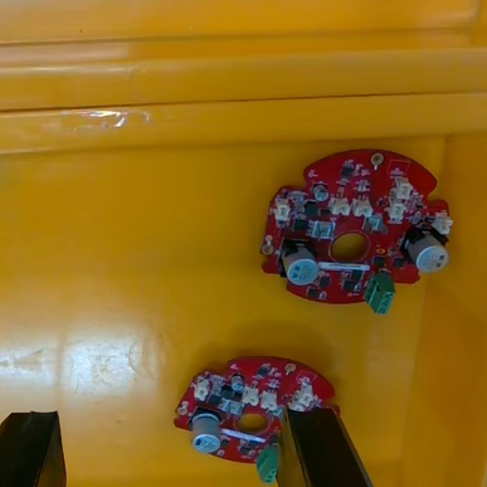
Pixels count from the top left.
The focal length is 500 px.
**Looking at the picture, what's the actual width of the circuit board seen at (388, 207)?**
About 8.7 cm.

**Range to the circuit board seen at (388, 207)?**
About 24.0 cm.

